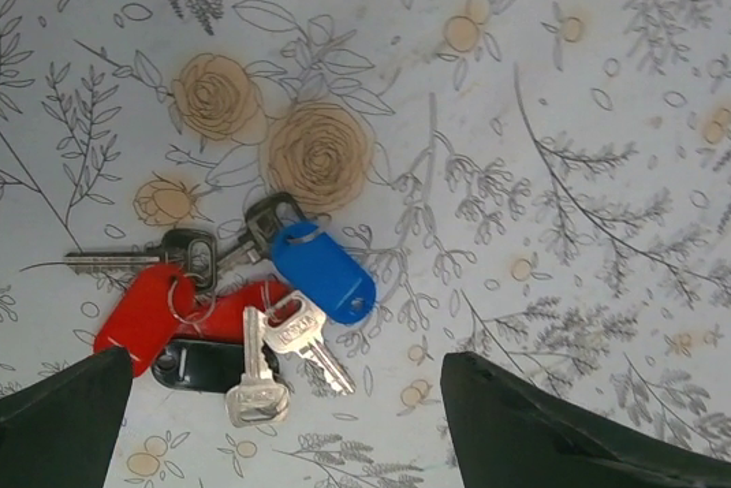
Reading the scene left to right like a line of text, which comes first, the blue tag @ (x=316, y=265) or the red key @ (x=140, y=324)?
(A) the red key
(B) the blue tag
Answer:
(A) the red key
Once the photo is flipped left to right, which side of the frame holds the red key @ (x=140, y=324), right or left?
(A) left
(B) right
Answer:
(B) right
